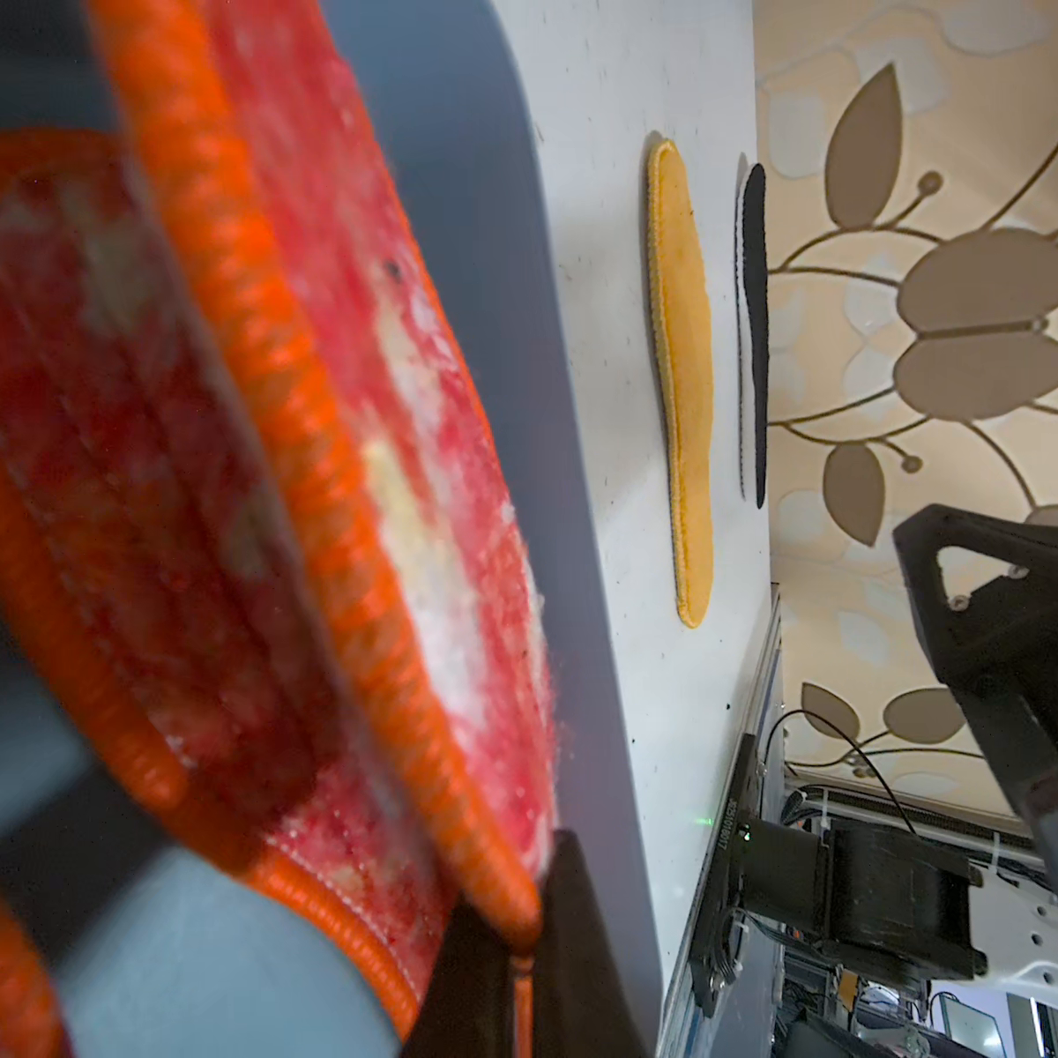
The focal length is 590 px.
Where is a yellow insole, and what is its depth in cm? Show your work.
Location: (673, 236)
Opposite edges: (666, 140), (706, 613)
Size in pixels = √((706 − 666)² + (613 − 140)²) = 475 px
Real size ≈ 23.6 cm
Depth = focal length × real size / size in pixels = 590 × 23.6 / 475 = 29.3 cm
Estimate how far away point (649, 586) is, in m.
0.287
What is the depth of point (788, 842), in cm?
42.4
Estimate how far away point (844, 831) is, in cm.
40.9
